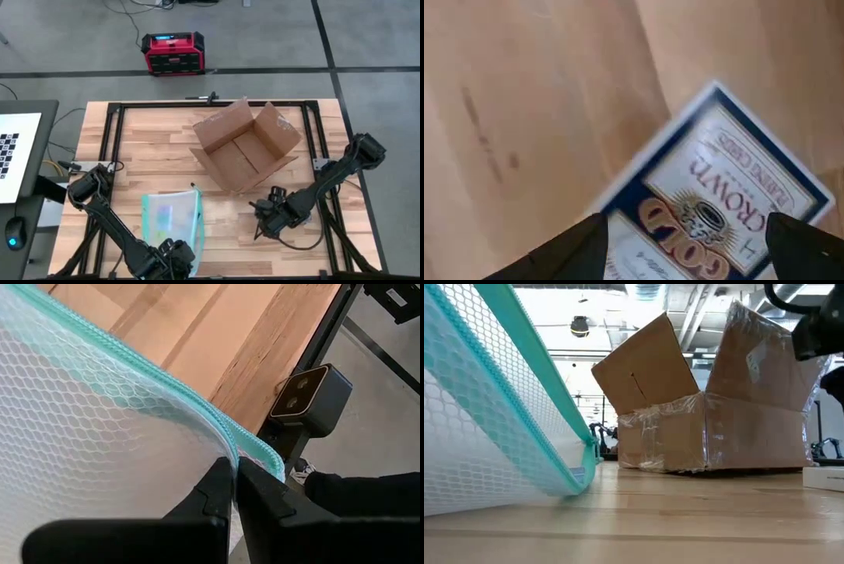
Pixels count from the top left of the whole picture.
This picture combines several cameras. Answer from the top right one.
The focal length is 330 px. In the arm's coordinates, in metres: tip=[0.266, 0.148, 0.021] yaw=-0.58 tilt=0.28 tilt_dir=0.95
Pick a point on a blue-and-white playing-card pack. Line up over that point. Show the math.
Blue-and-white playing-card pack: pixel (714, 222)
Where the gripper would land: (686, 210)
Offset right in the image: about 0.012 m
Offset up in the image: about -0.005 m
Image right, in the arm's axes = (cos(yaw), sin(yaw)) = (cos(-0.58), sin(-0.58)) = (0.836, -0.548)
Image up, in the arm's axes = (-sin(yaw), cos(yaw)) = (0.548, 0.836)
Move = offset right * image right + offset up * image up = 0.012 * (0.836, -0.548) + (-0.005) * (0.548, 0.836) = (0.007, -0.011) m
Goal = tip + move = (0.266, 0.148) + (0.007, -0.011) = (0.273, 0.137) m
Distance to move = sqrt(0.007^2 + (-0.011)^2) = 0.013 m
Lined up before the move (within 0.02 m)? 0.013 < 0.02, so yes
